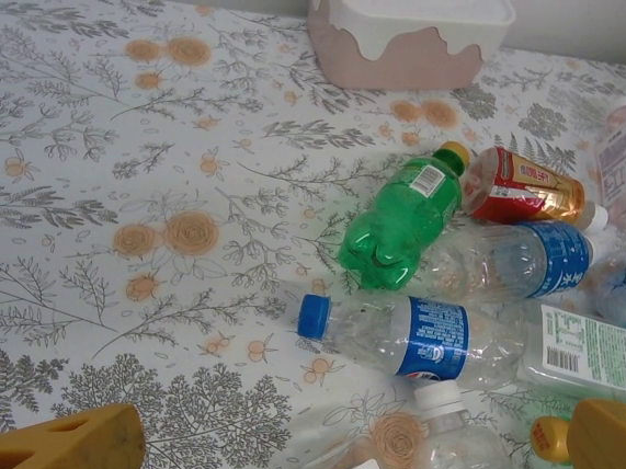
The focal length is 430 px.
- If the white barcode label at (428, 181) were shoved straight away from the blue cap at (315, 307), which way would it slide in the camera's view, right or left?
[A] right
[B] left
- [A] right
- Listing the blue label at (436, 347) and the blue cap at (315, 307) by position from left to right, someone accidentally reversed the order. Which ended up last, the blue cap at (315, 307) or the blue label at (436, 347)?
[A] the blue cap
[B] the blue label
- [A] the blue cap
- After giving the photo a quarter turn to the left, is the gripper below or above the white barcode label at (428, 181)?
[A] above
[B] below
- [B] below
